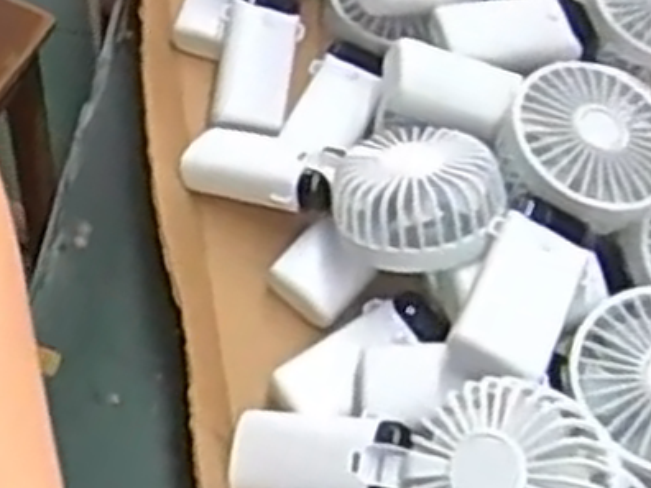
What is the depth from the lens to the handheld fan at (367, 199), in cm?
64.3
